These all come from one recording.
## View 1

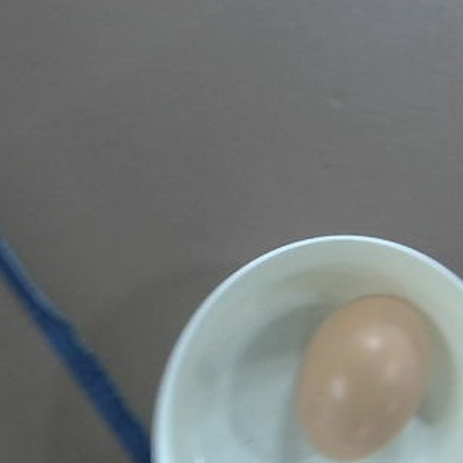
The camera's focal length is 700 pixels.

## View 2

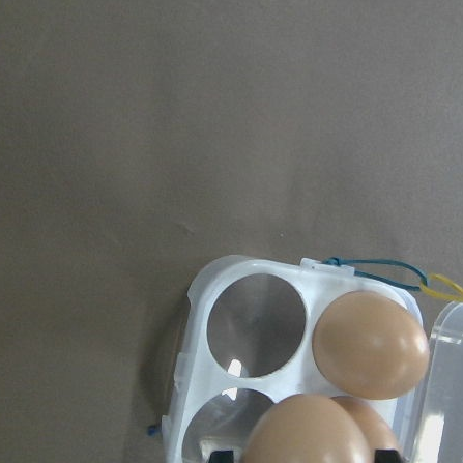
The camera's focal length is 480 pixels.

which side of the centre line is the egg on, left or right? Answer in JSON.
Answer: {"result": "right"}
